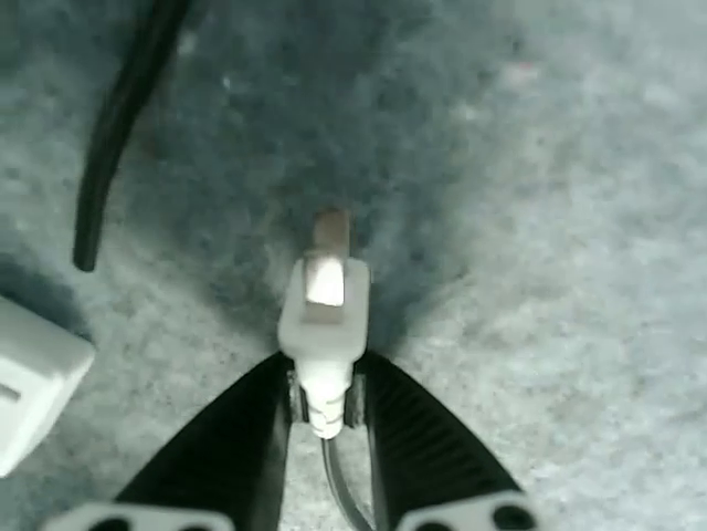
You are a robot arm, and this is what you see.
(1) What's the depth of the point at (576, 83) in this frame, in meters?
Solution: Around 0.080 m.
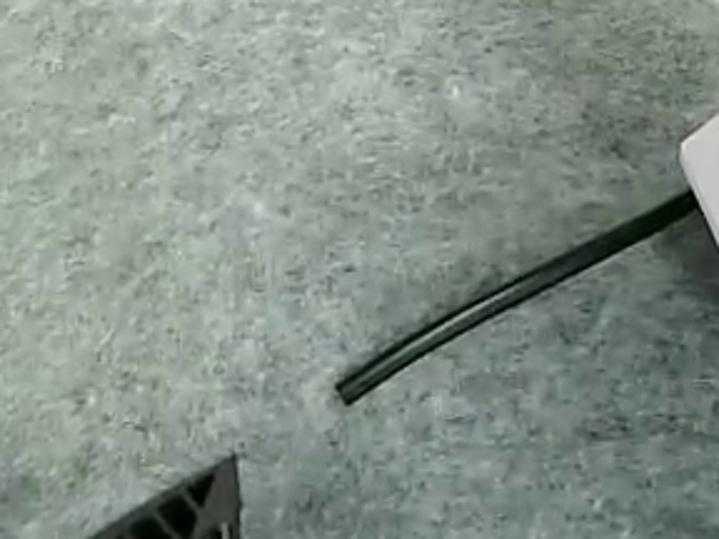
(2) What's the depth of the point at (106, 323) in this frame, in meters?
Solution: Around 0.239 m.
